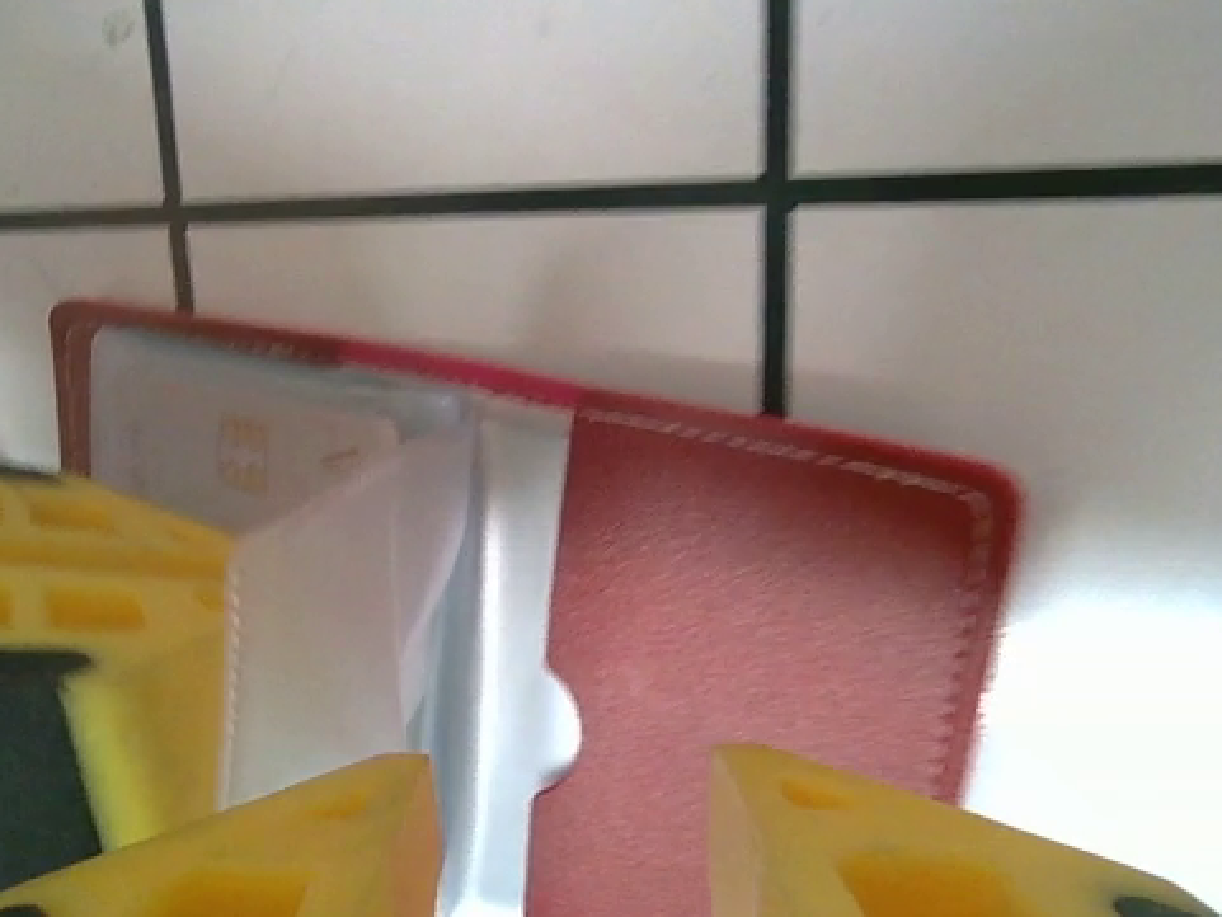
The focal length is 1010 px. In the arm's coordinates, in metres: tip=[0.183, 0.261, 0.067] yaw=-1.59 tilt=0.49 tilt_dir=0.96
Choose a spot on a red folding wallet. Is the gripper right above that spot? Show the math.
Red folding wallet: pixel (753, 656)
Going straight down, the gripper lands at: (720, 611)
Error right in the picture: about 0.005 m
Error up in the picture: about -0.007 m
Picture right, in the arm's axes = (cos(yaw), sin(yaw)) = (cos(-1.59), sin(-1.59)) = (-0.019, -1.000)
Picture up, in the arm's axes = (-sin(yaw), cos(yaw)) = (1.000, -0.019)
Move = error right * picture right + error up * picture up = 0.005 * (-0.019, -1.000) + (-0.007) * (1.000, -0.019) = (-0.007, -0.005) m
Goal = tip + move = (0.183, 0.261) + (-0.007, -0.005) = (0.176, 0.256) m
Distance to move = sqrt((-0.007)^2 + (-0.005)^2) = 0.009 m
Lined up (within 0.02 m)? 0.009 < 0.02, so yes
